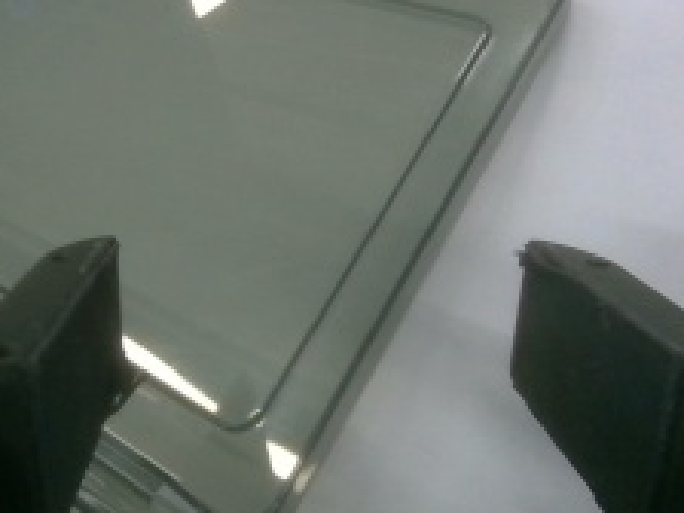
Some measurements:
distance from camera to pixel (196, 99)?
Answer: 174 millimetres
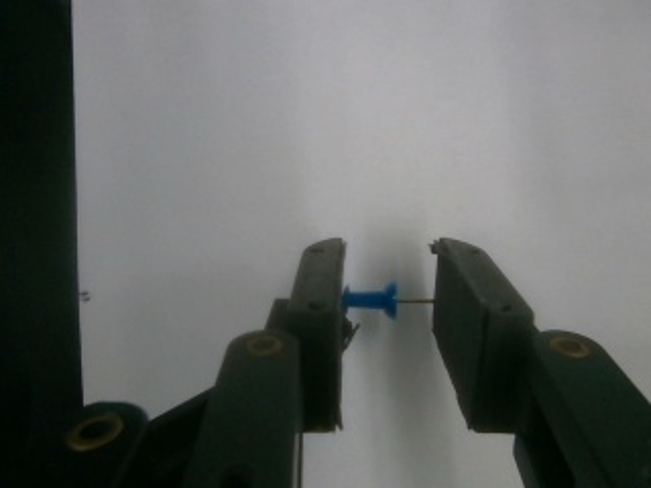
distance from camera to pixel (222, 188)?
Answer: 129 millimetres
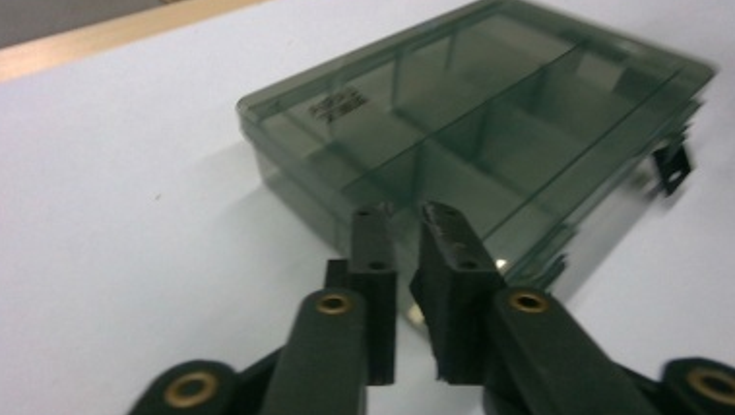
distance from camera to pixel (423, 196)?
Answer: 194 millimetres
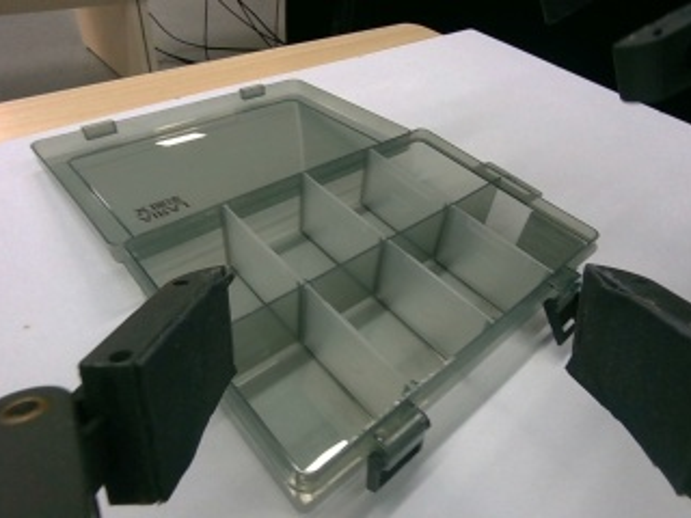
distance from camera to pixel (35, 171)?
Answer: 297 millimetres
